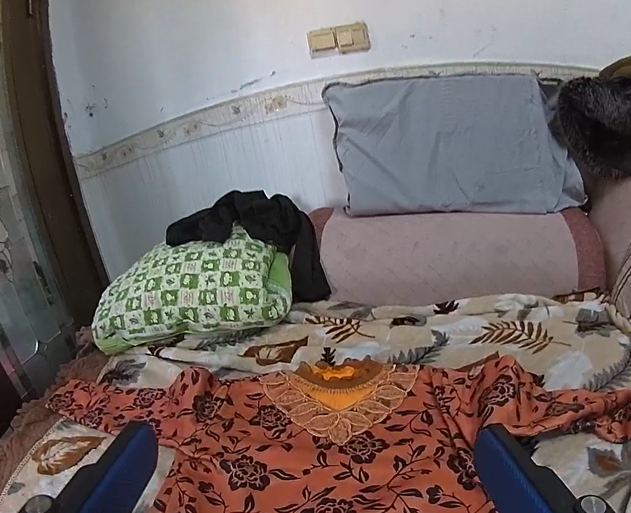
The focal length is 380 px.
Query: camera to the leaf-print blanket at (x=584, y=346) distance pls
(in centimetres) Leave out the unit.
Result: 59.5
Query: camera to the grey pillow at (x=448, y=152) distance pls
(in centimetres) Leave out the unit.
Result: 89.3
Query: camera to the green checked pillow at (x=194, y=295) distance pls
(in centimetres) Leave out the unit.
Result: 81.9
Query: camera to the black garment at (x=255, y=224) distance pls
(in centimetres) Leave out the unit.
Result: 95.7
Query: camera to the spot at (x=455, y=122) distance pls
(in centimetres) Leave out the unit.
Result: 88.0
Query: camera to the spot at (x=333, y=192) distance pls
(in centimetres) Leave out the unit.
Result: 114.3
